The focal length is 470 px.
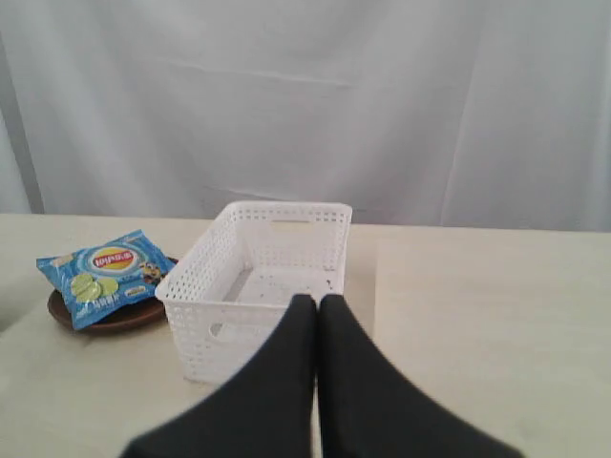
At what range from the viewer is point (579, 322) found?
1.548ft

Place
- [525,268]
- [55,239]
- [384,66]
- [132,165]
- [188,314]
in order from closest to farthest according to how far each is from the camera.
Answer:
[188,314], [525,268], [55,239], [384,66], [132,165]

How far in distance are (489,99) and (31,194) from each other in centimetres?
97.6

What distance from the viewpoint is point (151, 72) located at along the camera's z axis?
38.07 inches

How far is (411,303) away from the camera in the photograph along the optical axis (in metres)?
0.507

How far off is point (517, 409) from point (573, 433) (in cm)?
3.9

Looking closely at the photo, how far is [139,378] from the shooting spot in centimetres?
41.4

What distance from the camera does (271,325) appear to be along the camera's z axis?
36.4cm

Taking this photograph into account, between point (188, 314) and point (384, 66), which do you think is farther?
point (384, 66)

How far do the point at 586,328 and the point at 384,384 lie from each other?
1.558ft

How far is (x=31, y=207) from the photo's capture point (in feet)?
3.424

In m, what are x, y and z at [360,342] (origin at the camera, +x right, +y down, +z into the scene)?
(0.011, 0.026, 0.091)

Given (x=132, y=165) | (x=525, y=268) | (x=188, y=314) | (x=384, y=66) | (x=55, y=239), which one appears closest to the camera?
(x=188, y=314)

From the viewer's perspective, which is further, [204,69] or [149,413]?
[204,69]

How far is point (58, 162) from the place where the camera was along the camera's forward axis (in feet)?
3.421

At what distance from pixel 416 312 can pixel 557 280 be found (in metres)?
0.183

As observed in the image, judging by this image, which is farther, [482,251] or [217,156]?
[217,156]

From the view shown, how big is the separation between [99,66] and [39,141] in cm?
21.7

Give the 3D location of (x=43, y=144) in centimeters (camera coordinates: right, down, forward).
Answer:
(-56.1, -13.9, 102.2)

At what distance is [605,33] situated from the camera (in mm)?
824

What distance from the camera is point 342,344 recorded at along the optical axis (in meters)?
0.089

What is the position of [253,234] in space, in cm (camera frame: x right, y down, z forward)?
(-6.2, 3.0, 57.1)

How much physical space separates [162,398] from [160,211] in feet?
2.530
